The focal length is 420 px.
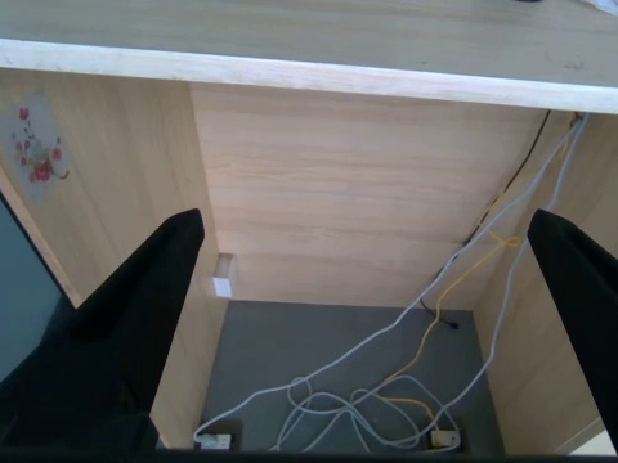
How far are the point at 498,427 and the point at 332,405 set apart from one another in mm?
447

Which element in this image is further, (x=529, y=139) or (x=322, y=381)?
(x=322, y=381)

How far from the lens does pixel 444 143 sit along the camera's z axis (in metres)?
0.904

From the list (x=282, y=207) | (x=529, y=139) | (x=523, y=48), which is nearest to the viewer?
(x=523, y=48)

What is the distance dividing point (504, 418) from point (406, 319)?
37.2 centimetres

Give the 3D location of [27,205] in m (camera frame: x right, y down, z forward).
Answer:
(-0.259, -0.024, 0.413)

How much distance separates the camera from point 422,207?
1.032m

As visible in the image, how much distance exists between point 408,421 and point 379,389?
0.111m

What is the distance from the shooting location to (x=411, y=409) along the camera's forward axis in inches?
44.24

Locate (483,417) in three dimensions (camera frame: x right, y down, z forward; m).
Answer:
(0.471, 0.502, 1.110)

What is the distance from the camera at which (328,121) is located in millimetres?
879

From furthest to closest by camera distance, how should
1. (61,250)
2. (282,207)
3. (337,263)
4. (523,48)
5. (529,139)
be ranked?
(337,263), (282,207), (529,139), (61,250), (523,48)

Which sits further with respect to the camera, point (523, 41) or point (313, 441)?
point (313, 441)

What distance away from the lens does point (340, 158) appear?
3.091ft

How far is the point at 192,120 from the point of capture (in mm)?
869

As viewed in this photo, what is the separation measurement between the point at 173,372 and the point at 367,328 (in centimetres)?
58.7

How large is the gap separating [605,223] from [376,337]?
2.275 feet

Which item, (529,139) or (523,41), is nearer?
(523,41)

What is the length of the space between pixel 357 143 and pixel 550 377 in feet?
2.166

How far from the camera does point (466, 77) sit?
10.63 inches

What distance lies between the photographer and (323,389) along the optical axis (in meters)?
1.160

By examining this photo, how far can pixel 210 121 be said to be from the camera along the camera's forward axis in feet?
2.916

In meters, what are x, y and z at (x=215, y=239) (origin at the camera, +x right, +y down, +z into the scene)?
(-0.237, 0.023, 1.119)
